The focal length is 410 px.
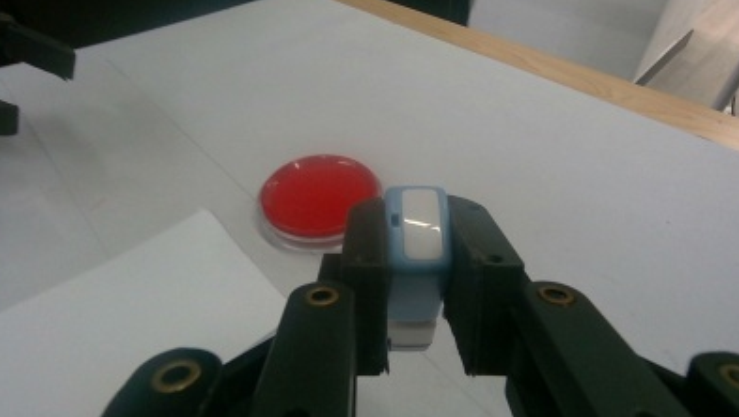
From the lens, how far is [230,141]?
13.11 inches

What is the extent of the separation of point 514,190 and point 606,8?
146.5cm

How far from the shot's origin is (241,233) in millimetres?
260

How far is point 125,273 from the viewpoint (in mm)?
239

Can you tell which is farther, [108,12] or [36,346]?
[108,12]

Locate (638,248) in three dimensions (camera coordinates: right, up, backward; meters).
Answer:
(0.164, -0.025, -0.244)

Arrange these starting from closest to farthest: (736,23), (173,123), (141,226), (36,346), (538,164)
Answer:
(36,346) → (141,226) → (538,164) → (173,123) → (736,23)

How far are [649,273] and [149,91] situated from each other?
43.5 centimetres

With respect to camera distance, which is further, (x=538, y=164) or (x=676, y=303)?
(x=538, y=164)

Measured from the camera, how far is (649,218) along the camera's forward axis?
0.860 ft

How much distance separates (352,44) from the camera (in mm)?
462

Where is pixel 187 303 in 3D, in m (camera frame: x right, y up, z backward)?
(-0.099, -0.052, -0.224)

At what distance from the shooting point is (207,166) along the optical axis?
311mm

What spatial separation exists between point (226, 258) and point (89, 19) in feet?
2.092

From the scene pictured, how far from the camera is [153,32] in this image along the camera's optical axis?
0.493 metres

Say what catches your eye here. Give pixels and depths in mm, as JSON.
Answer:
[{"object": "red dish", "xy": [318, 198], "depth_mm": 263}]

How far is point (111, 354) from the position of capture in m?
0.204

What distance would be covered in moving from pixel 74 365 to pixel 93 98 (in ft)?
0.935
